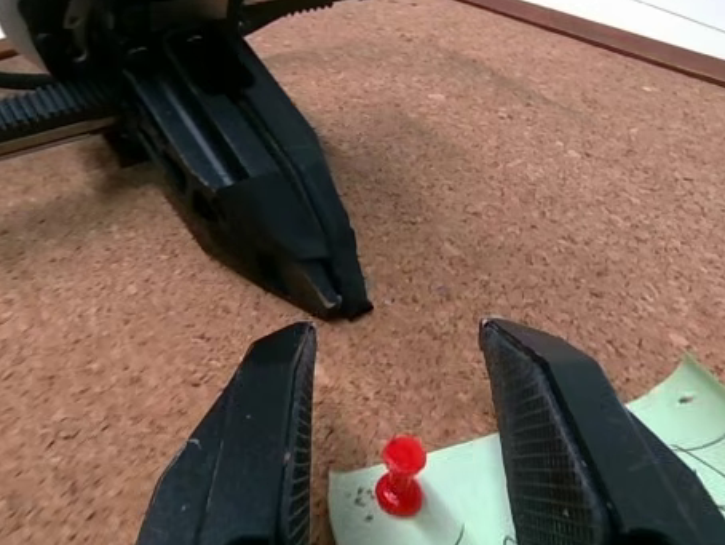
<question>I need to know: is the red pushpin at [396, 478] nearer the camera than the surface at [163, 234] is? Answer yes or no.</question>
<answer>Yes</answer>
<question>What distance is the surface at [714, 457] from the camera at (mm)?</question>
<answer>110 millimeters.</answer>
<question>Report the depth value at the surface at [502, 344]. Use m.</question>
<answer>Roughly 0.094 meters from the viewpoint.</answer>
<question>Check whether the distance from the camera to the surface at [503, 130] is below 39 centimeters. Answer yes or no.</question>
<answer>Yes</answer>
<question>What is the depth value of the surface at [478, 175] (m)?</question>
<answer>0.182 meters, roughly.</answer>
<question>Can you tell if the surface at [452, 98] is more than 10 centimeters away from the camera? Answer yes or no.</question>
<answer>Yes</answer>
